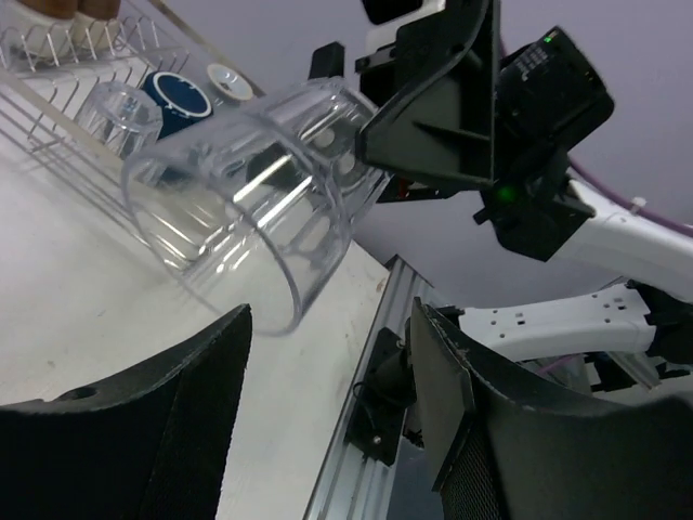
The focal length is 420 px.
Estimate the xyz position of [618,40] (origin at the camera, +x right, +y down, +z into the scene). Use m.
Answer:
(0.348, -0.292, 0.547)

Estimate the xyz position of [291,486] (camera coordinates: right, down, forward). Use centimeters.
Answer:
(-6.2, 22.5, 42.3)

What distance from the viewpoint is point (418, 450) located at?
562 mm

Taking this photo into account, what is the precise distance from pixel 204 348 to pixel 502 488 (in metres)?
0.07

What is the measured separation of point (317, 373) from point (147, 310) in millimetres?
214

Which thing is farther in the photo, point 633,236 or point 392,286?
point 392,286

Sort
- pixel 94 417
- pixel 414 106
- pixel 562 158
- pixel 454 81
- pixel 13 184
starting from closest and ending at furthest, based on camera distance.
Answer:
pixel 94 417 → pixel 414 106 → pixel 454 81 → pixel 562 158 → pixel 13 184

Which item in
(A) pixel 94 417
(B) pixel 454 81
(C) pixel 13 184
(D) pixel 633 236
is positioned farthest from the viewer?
(C) pixel 13 184

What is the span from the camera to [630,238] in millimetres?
358

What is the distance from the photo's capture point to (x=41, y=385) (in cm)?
33.7

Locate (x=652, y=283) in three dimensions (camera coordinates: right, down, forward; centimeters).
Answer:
(27.7, 1.8, 38.7)

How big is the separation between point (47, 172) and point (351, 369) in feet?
1.39

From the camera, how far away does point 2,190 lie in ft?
1.34

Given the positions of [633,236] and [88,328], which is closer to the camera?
[633,236]

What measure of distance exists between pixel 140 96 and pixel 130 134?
56 mm

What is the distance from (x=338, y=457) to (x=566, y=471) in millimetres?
464

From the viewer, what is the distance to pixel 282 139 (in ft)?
0.48

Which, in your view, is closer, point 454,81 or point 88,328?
point 454,81

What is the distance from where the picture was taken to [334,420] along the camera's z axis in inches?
19.84

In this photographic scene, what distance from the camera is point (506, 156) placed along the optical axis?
31.1cm

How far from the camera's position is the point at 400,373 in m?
0.52

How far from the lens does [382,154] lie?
0.573 feet

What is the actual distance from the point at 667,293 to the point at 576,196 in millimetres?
150
